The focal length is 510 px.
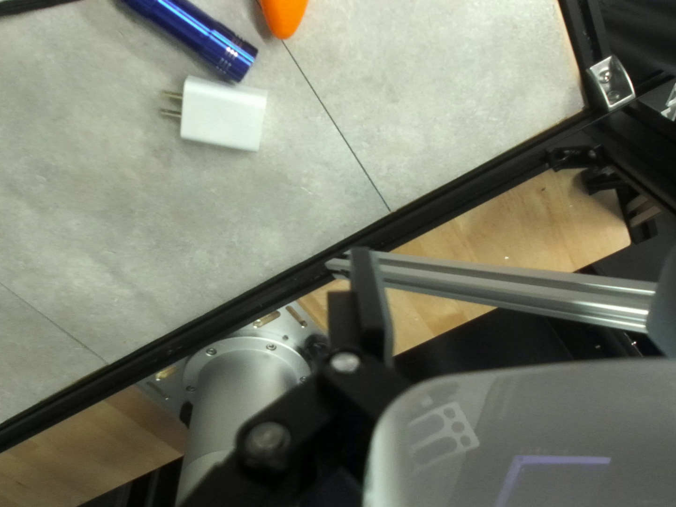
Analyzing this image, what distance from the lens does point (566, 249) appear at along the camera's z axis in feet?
1.453

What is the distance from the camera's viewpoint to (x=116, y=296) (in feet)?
1.414

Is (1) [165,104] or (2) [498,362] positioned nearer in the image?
(1) [165,104]

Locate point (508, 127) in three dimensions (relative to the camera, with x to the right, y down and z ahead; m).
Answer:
(0.125, -0.092, 0.373)

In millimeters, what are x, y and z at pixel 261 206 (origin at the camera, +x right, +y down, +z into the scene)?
(-60, -36, 394)

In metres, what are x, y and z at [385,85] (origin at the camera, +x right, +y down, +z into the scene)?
(0.032, -0.115, 0.348)

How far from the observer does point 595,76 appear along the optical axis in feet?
1.153

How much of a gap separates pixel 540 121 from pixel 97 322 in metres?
0.400

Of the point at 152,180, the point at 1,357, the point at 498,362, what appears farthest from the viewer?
the point at 498,362

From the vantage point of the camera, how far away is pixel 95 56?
1.060 feet

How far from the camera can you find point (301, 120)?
358 mm

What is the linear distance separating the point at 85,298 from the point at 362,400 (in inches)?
15.73

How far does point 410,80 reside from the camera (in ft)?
1.140

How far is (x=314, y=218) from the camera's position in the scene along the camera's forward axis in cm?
40.3

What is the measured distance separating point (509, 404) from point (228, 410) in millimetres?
367

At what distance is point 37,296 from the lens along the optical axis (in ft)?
1.393

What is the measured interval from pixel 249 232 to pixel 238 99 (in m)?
0.117

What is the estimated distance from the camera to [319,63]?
13.23 inches

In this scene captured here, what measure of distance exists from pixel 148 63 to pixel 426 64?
183 millimetres

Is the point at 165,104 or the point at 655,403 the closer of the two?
the point at 655,403

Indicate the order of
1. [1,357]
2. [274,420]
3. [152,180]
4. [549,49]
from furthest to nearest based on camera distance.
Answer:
1. [1,357]
2. [152,180]
3. [549,49]
4. [274,420]

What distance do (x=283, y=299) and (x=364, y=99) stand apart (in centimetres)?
17.4

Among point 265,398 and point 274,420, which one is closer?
point 274,420
